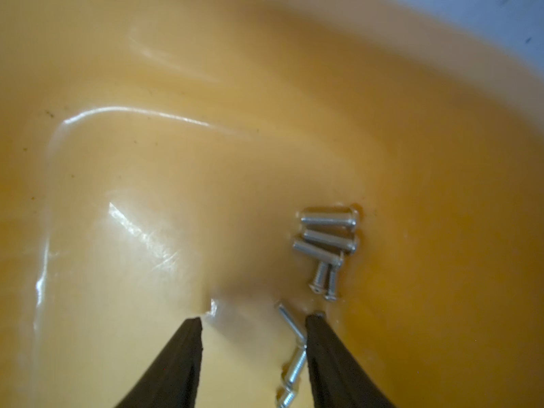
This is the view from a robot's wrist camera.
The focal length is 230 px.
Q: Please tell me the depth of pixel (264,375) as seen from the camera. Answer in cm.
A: 12.1 centimetres.
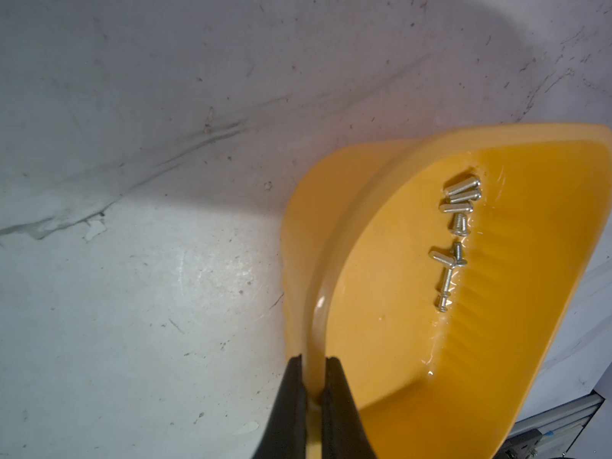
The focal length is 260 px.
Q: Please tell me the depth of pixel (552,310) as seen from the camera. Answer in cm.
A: 14.7 centimetres.
